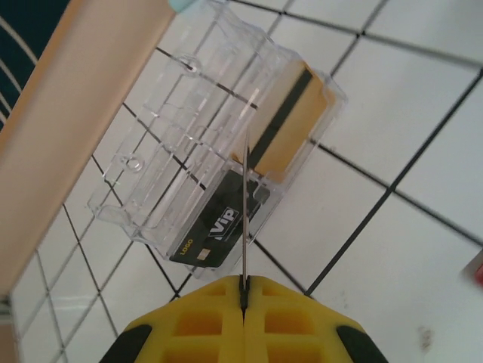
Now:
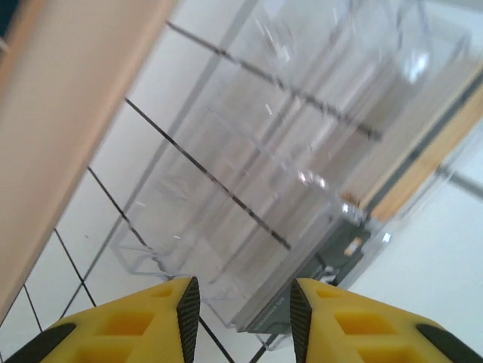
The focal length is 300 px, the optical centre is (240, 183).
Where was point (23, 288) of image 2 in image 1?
[35, 254]
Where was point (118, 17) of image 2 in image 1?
[120, 43]
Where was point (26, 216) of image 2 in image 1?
[43, 194]
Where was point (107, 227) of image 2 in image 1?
[100, 198]
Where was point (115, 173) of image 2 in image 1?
[110, 158]
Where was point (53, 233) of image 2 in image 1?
[62, 207]
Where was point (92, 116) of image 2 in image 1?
[98, 117]
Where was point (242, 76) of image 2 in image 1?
[198, 82]
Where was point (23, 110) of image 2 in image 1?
[47, 109]
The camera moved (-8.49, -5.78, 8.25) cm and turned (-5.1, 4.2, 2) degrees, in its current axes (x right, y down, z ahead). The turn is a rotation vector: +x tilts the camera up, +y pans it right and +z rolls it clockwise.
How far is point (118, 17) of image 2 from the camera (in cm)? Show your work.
In image 1: (120, 43)
Lens distortion: small
Without the rotation = (120, 43) rotated by (5.1, -4.2, -2) degrees = (81, 8)
Disparity in x = 81 - 118 = -37 px
Pixels from centre = 81 - 240 = -159 px
Depth = (focal length * move right - pixels from centre * move ahead) / disparity = (300 * (-8.49) - (-159) * 8.25) / (-37) = (-2547 - (-1311.75)) / (-37) = -1235.25 / (-37) = 33.4 cm
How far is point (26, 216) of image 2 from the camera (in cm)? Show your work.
In image 1: (43, 194)
Lens distortion: small
Without the rotation = (43, 194) rotated by (5.1, -4.2, -2) degrees = (10, 175)
Disparity in y = 175 - 216 = -41 px
Pixels from centre = 175 - 183 = -8 px
Depth = (focal length * move down - pixels from centre * move ahead) / disparity = (300 * (-5.78) - (-8) * 8.25) / (-41) = (-1734 - (-66)) / (-41) = -1668 / (-41) = 40.7 cm
